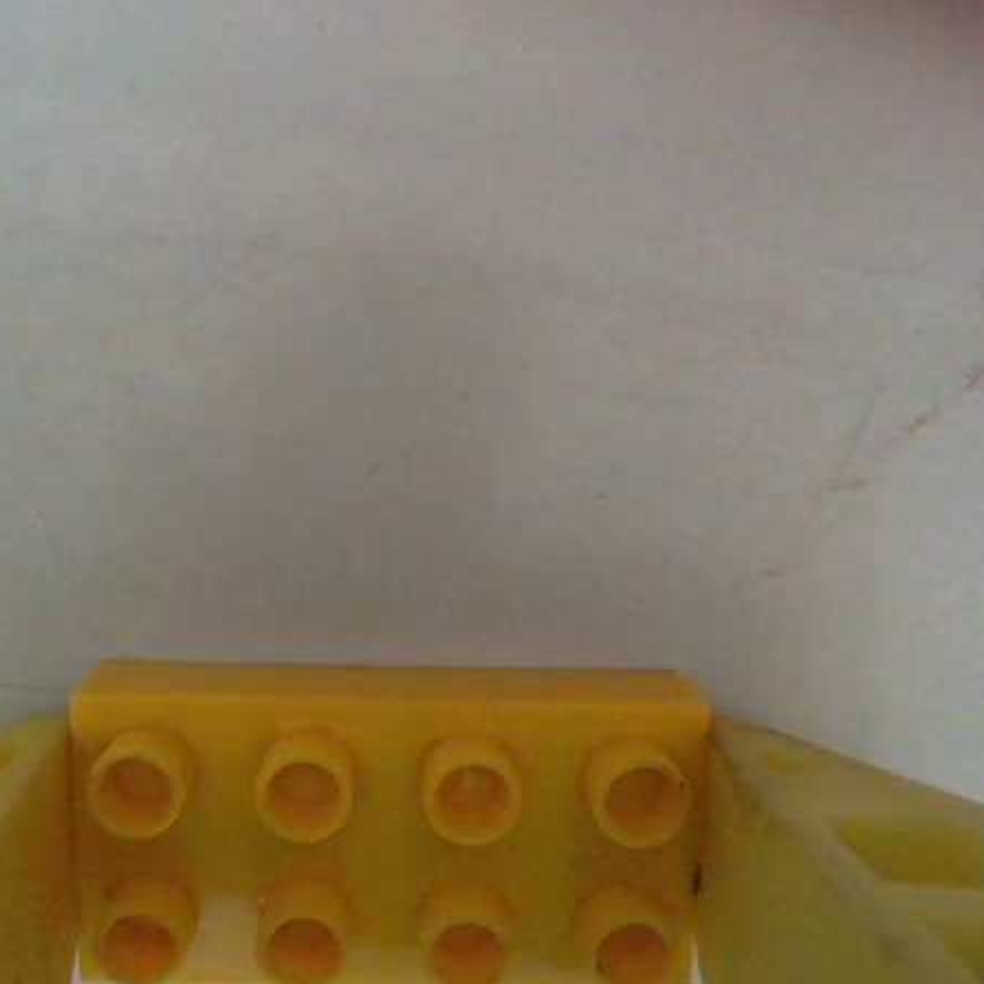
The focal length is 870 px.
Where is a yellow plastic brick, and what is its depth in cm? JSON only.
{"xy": [304, 826], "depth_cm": 8.4}
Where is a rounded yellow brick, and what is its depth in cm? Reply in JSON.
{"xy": [637, 789], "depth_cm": 8.6}
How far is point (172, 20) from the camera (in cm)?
8.5
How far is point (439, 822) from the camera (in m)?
0.083
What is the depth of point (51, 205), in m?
0.088
